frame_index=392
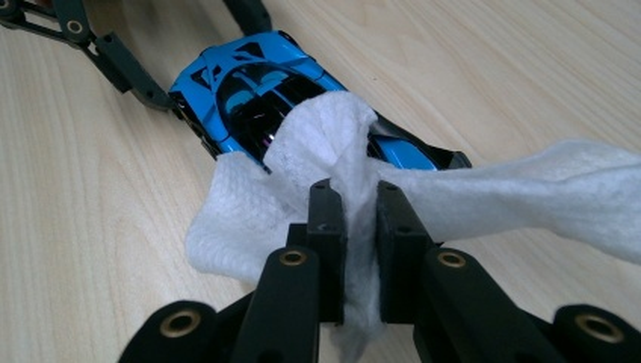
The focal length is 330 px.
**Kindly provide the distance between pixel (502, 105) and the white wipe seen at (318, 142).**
11.6 centimetres

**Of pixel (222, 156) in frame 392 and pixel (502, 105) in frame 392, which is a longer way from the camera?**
Pixel (502, 105) in frame 392

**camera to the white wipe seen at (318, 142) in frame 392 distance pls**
12.0 centimetres

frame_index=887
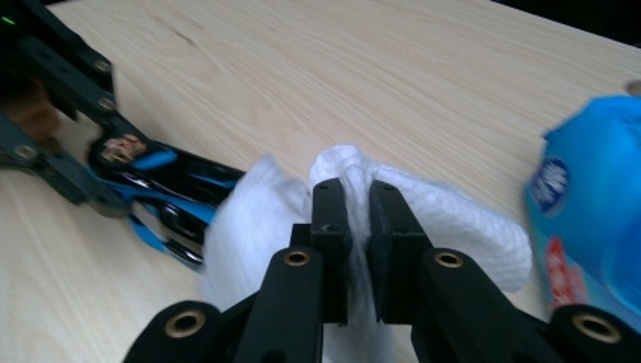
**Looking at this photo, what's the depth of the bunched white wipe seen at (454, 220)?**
9.9 centimetres

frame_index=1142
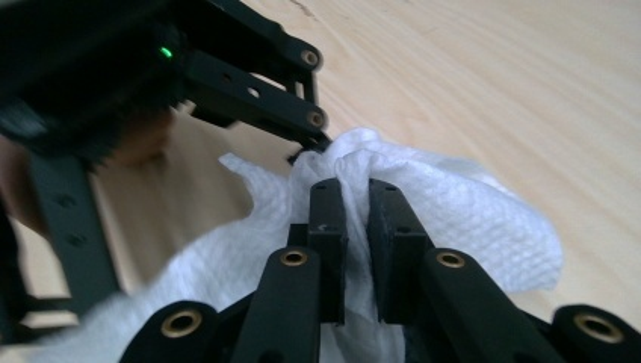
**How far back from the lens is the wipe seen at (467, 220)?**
8.6 centimetres

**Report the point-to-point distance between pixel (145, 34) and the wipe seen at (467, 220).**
10.0 centimetres

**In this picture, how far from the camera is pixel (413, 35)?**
25.1 centimetres

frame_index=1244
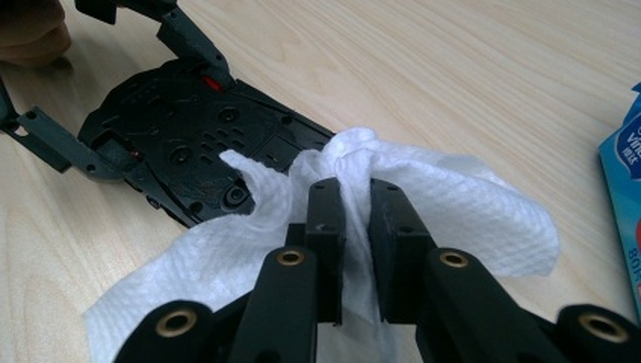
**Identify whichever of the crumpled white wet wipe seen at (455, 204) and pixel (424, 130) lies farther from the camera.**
Pixel (424, 130)

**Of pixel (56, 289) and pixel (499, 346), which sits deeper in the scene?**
Pixel (56, 289)

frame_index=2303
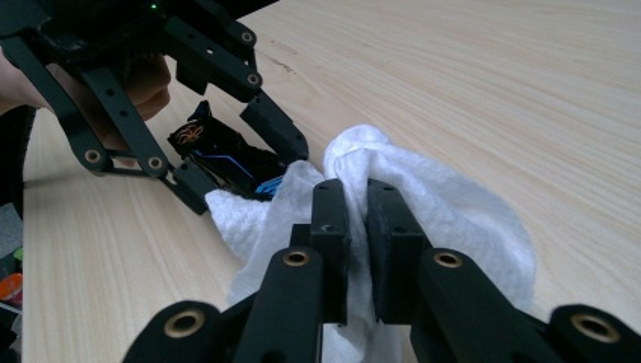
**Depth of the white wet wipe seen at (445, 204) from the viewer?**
10.8 centimetres

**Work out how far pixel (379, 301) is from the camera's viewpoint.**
7.8 centimetres

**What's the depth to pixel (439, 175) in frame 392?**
11.5 centimetres

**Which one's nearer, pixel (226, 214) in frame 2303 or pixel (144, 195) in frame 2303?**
Pixel (226, 214) in frame 2303

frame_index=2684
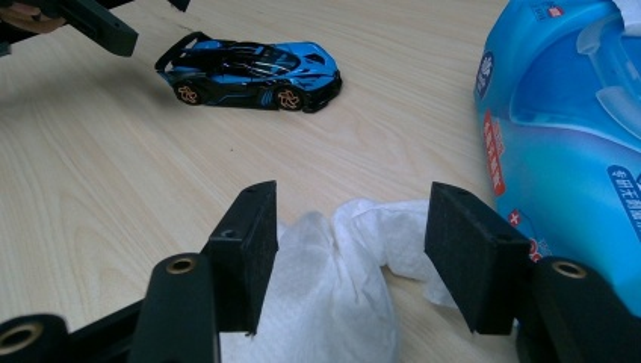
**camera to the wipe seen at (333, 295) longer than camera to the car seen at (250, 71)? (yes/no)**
No

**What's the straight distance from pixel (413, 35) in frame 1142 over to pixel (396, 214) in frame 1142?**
22.1 centimetres

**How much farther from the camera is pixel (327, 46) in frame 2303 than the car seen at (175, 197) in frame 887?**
19.8 centimetres

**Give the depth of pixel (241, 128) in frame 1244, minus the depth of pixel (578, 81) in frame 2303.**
-10.3 centimetres

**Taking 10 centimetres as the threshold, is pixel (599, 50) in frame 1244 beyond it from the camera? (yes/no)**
Yes

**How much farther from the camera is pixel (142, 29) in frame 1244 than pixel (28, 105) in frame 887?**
4.0 centimetres

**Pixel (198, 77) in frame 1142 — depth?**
9.6 centimetres

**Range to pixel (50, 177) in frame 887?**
15.5 centimetres

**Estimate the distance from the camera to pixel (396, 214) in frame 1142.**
7.2 centimetres

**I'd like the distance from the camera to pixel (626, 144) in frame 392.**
16.2 centimetres

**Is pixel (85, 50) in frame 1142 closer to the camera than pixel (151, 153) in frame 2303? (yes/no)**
Yes

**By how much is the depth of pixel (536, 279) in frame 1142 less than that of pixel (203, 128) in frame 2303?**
8.6 centimetres

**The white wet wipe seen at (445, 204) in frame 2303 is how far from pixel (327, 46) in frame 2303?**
30.1 centimetres

